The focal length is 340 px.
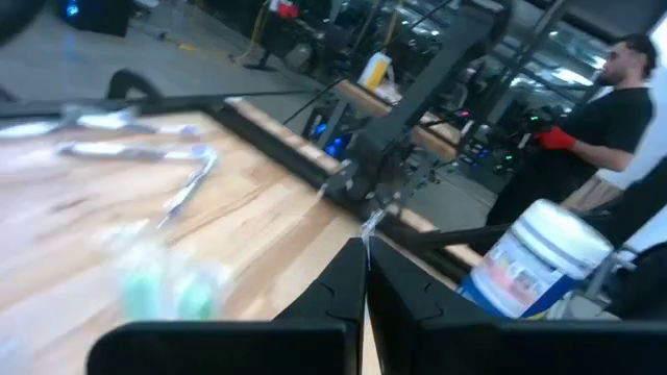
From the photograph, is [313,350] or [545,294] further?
[545,294]

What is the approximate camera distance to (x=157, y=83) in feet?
9.254

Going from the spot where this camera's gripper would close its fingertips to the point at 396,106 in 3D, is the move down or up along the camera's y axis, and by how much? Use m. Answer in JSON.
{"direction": "up", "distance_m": 0.163}

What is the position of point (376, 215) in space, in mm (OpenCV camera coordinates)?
(75, 44, 621)

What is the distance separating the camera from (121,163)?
440mm

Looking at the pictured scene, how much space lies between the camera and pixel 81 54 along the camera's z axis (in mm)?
2588

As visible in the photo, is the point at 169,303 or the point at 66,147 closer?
the point at 169,303

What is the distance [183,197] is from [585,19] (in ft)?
16.186

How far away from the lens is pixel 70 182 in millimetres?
371

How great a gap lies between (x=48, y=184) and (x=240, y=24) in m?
5.413

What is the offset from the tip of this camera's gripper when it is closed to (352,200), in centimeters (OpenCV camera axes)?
(2.2, -0.1, 52.1)

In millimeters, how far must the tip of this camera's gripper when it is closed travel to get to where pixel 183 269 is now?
302

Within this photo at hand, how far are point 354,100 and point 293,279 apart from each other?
1.565 metres

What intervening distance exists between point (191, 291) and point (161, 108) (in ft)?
1.279

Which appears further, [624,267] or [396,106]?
[624,267]

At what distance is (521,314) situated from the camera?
453 millimetres

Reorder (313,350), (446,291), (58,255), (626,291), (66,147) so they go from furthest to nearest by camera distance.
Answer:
(626,291), (66,147), (58,255), (446,291), (313,350)

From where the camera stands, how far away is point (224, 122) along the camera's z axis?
68.3 cm

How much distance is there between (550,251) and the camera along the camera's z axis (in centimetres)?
42.0

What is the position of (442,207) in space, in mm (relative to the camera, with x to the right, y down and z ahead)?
(1085, 173, 3433)

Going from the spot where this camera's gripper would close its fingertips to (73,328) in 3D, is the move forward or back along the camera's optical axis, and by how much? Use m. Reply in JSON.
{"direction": "forward", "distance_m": 0.147}

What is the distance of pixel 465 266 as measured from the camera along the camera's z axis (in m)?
0.638

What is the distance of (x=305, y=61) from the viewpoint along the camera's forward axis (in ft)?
16.711

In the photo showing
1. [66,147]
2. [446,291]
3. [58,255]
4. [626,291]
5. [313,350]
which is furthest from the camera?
[626,291]

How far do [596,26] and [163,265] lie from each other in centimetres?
504.1

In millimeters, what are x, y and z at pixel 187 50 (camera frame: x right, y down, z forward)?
(-1721, -1626, 3883)

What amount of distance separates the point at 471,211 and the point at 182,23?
179.88 inches
